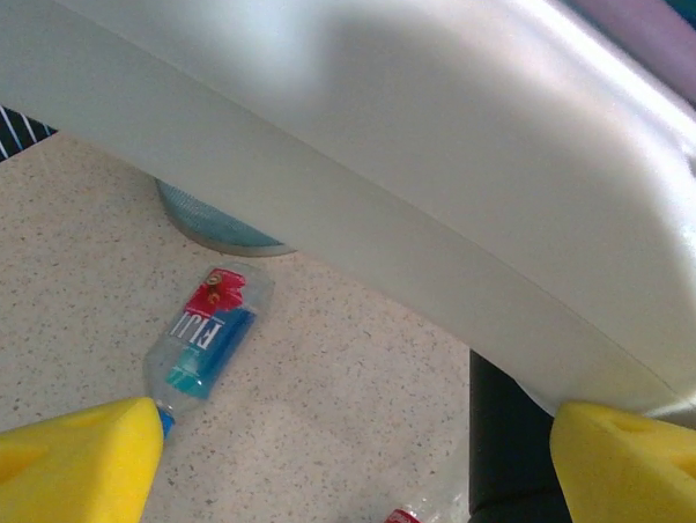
how far away is the spot at pixel (x=441, y=444) from the camera in this shot
No need to be exact. 372 mm
Which of the spot at pixel (x=326, y=247) and the spot at pixel (x=564, y=85) is the camera farther from? The spot at pixel (x=326, y=247)
What is the depth value of the spot at pixel (x=548, y=304)? No need to be exact. 76 mm
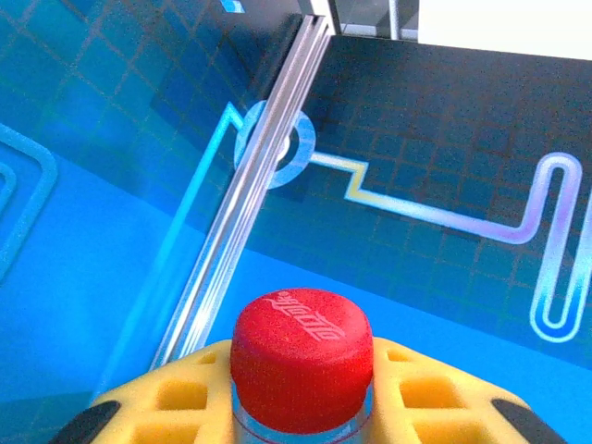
how far away is the spot at pixel (x=355, y=128) from the camera in this shot
No need to be exact. 472 mm
Which of the spot at pixel (x=510, y=236) and the spot at pixel (x=92, y=409) is the camera farther from? The spot at pixel (x=510, y=236)
What is the depth value of the spot at pixel (x=507, y=288)? No need to be exact. 371 mm
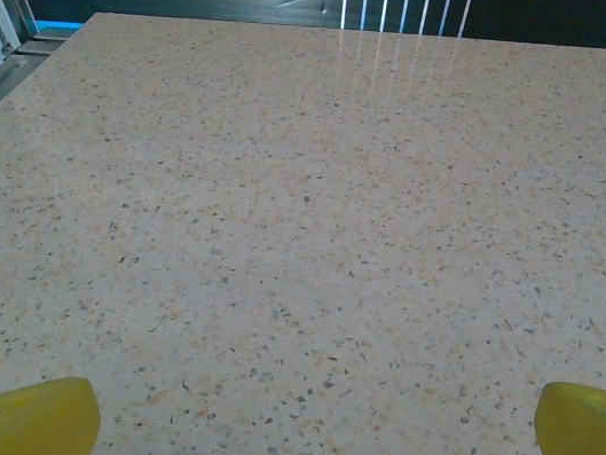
how far away is the spot at pixel (x=517, y=112) from the camera in this shot
No need to be exact. 327 mm
Which of the spot at pixel (x=93, y=248) and the spot at pixel (x=219, y=413) is the camera farther from? The spot at pixel (x=93, y=248)
What is the depth value of the spot at pixel (x=435, y=108)? No need to be exact. 327 mm
